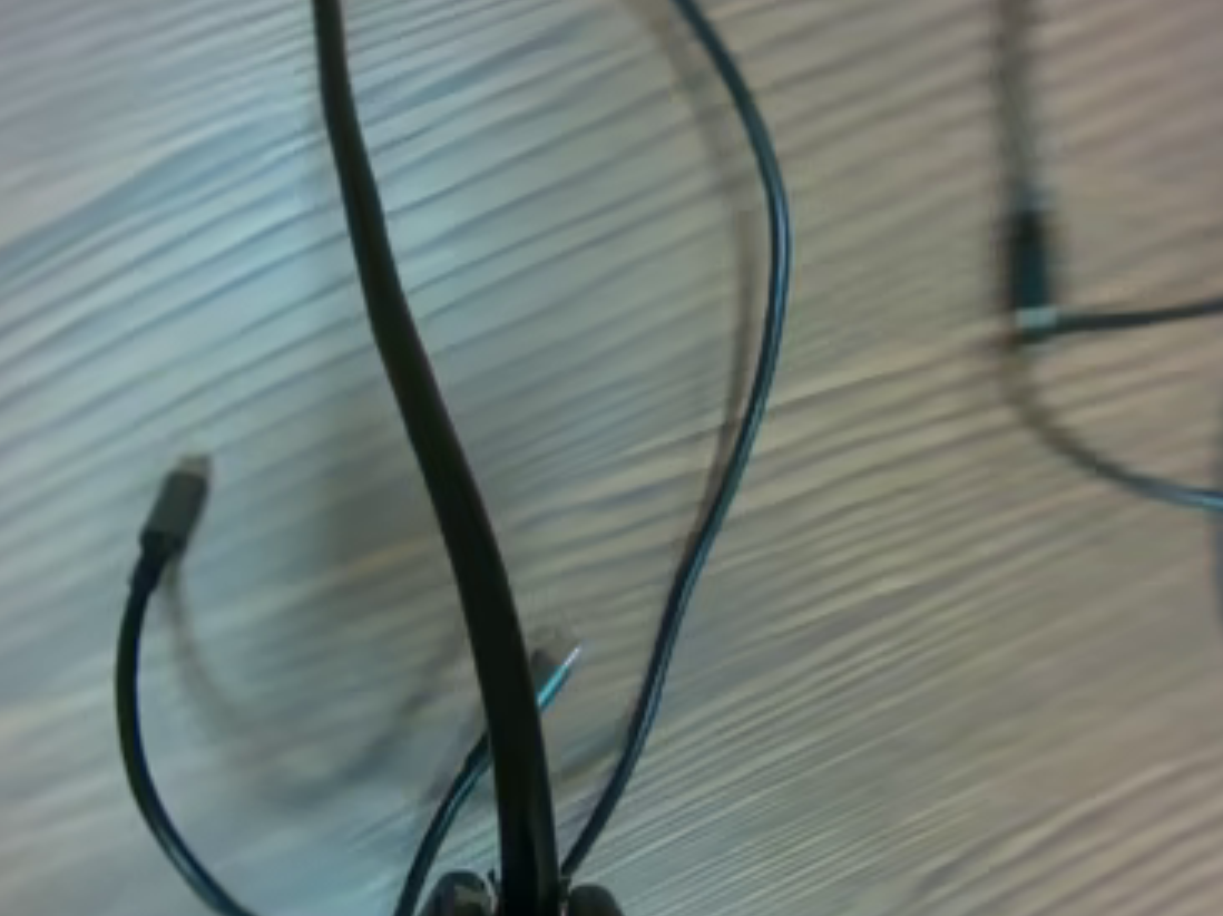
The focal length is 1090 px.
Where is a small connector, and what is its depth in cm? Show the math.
Location: (178, 506)
Endpoints: (155, 554), (203, 458)
Apparent span = √((203 - 155)² + (554 - 458)²) = 107 px
True span ≈ 2.9 cm
Distance from the camera = focal length · true span / apparent span = 1090 · 2.9 / 107 = 29.5 cm
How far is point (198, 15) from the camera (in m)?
0.284
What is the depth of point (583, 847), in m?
0.329
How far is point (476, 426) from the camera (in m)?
0.310
